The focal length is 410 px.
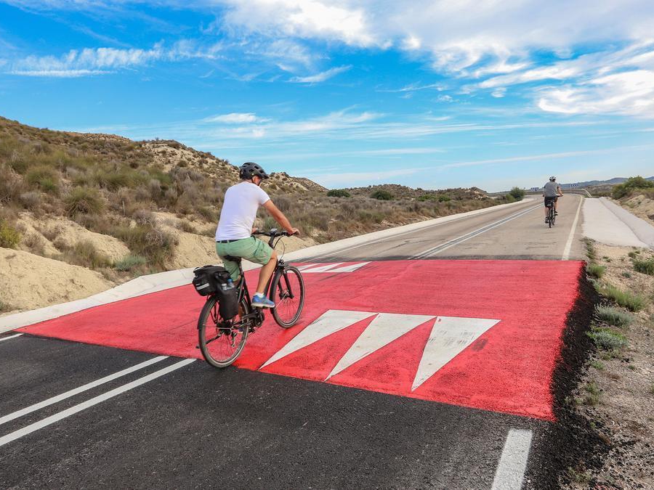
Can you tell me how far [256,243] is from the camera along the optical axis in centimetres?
489

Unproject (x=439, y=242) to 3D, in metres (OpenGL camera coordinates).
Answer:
(4.20, 0.11, -15.54)

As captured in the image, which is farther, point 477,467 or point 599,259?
point 599,259

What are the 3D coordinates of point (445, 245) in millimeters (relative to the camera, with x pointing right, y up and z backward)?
(4045, -26, -14234)

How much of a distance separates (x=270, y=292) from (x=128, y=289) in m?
5.93

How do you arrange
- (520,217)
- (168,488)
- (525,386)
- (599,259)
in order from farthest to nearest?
(520,217), (599,259), (525,386), (168,488)

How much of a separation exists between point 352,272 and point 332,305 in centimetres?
335

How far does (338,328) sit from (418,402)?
2213 mm

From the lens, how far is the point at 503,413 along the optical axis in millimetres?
3357

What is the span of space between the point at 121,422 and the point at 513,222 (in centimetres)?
2282

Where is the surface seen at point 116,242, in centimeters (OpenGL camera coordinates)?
(-641, 9, -1234)

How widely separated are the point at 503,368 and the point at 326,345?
6.61 ft

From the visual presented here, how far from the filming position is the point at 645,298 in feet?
22.7

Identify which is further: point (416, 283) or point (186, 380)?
point (416, 283)

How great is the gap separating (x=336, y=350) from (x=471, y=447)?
220cm

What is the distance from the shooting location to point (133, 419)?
3.57 metres

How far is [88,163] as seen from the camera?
65.1ft

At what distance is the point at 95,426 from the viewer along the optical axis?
137 inches

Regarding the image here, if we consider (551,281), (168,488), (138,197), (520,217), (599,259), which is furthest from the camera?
(520,217)

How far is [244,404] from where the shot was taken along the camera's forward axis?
3745 millimetres

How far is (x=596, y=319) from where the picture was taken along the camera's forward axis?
5.76 m

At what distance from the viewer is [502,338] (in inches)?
197
